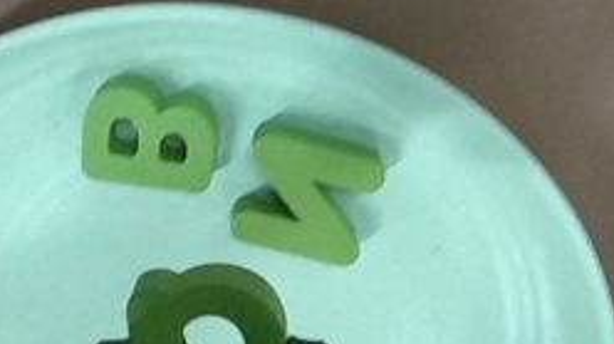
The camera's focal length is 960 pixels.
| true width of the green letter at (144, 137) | 0.03 meters. |
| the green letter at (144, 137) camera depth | 0.22 meters. |
